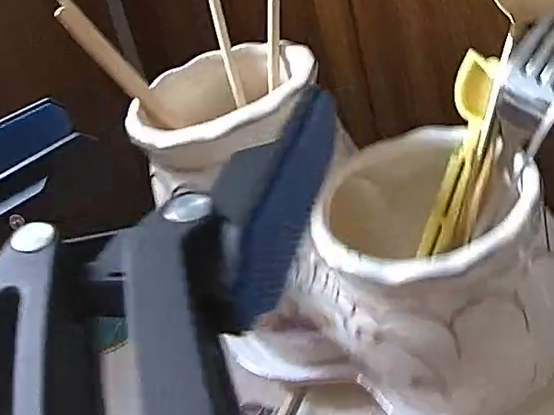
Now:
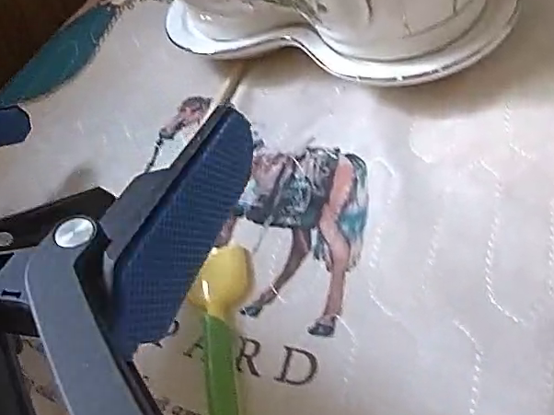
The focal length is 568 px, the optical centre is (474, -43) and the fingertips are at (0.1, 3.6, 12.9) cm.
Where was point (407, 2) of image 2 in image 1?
[485, 392]
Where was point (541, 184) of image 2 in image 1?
out of view
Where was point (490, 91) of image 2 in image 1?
out of view
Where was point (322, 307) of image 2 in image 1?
out of view
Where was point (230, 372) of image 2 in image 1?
out of view
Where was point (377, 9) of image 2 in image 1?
[454, 399]
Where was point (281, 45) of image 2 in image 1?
[348, 382]
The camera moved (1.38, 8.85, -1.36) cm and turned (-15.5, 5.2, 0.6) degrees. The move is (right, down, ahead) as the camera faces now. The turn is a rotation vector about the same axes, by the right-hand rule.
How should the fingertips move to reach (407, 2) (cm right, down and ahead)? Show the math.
Same point in image 1: (485, 392)
Lens distortion: too large to triangulate
Depth ≈ 20.3 cm
Right of the camera = (x - centre x) × depth / focal length = (407 - 474) × 20.3 / 568 = -2.4 cm
Down from the camera = (y - centre y) × depth / focal length = (2 - (-43)) × 20.3 / 568 = 1.6 cm
Offset = (right, down, depth) - fingertips = (-2.4, 1.6, 20.3) - (0.1, 3.6, 12.9) = (-2.5, -2.0, 7.4) cm
Between the fingers? no
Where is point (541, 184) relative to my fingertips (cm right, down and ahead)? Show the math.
Same point in image 1: out of view, so can't triangulate
Depth ≈ 18.1 cm
Right of the camera ≈ 2.3 cm
Down from the camera ≈ 7.7 cm
Offset = (right, down, depth) - fingertips = (2.3, 7.7, 18.1) - (0.1, 3.6, 12.9) = (2.2, 4.1, 5.2) cm
Between the fingers? no
